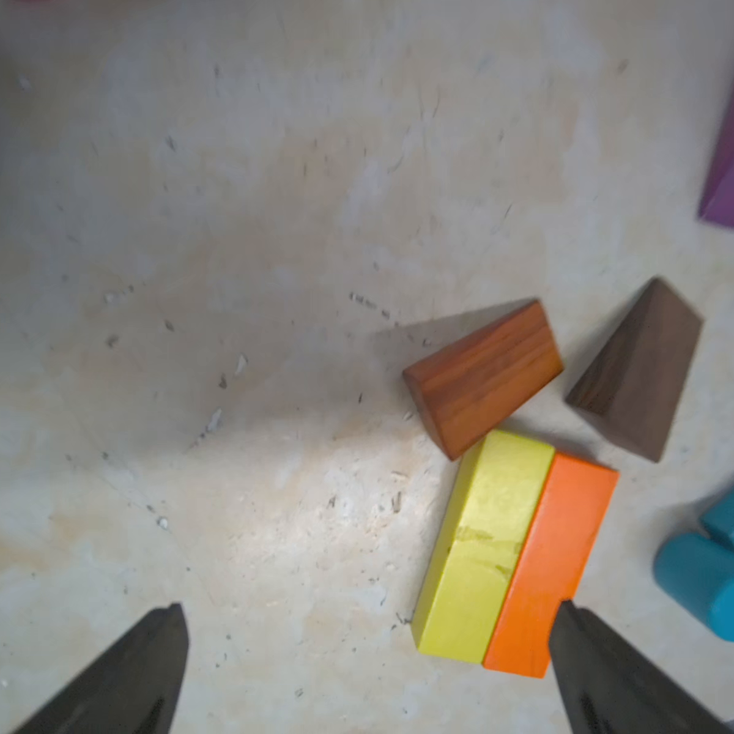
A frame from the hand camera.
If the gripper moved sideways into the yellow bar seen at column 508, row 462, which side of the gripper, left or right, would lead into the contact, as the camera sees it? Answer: Right
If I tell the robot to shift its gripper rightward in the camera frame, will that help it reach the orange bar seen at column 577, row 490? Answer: Yes
